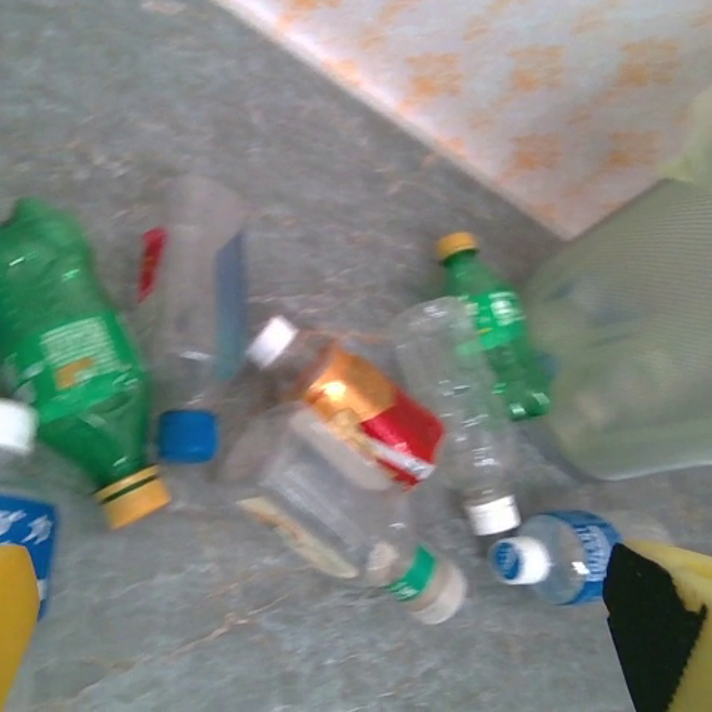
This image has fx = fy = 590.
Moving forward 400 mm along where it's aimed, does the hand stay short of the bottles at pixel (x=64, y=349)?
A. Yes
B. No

B

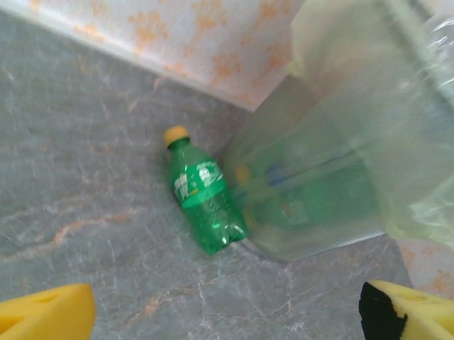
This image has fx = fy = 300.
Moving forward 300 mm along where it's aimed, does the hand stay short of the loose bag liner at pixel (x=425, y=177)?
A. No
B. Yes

A

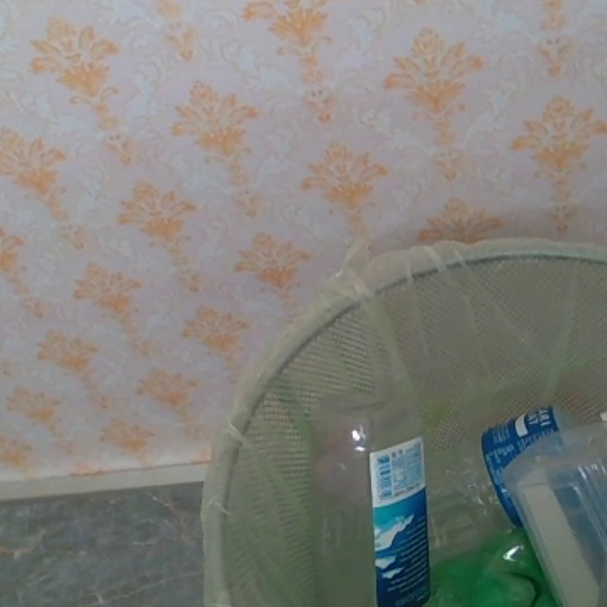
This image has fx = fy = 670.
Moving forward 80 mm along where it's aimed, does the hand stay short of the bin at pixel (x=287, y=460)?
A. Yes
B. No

A

